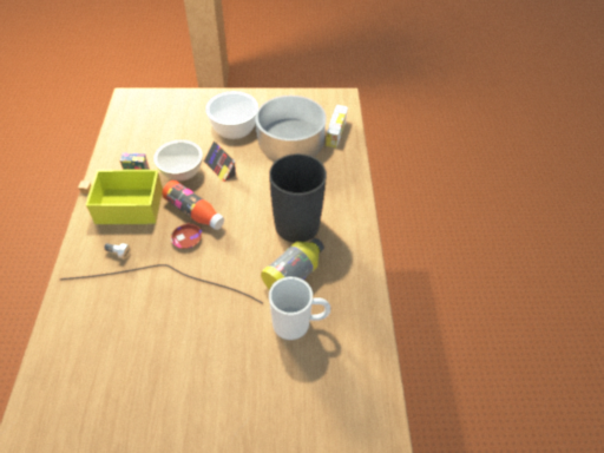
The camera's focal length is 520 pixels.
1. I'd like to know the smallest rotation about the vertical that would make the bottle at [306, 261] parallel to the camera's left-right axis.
48°
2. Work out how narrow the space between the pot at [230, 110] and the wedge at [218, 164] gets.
1.9 inches
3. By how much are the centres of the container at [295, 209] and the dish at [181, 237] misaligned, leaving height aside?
9.2 inches
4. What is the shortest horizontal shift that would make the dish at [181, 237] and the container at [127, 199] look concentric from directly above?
6.5 inches
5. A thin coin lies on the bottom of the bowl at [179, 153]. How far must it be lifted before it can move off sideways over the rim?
1.9 inches
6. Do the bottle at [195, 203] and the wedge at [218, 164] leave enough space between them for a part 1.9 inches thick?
yes
